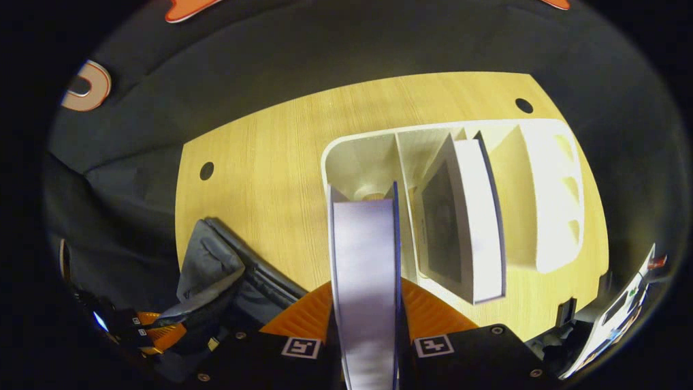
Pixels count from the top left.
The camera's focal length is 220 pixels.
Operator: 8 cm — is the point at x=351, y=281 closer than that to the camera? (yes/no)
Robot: No
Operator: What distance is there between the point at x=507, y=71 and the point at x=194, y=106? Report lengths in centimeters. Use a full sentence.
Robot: distance from the point at x=507, y=71 to the point at x=194, y=106 is roughly 83.8 cm
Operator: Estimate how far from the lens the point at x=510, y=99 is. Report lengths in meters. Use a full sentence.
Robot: The point at x=510, y=99 has a depth from the camera of 0.377 m.
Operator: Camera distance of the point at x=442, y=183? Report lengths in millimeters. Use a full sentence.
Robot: The point at x=442, y=183 appears at a camera distance of 190 mm.
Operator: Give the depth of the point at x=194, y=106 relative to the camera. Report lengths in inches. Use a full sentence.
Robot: The point at x=194, y=106 lies at roughly 15.6 in from the camera.
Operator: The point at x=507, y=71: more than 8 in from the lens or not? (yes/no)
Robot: Yes
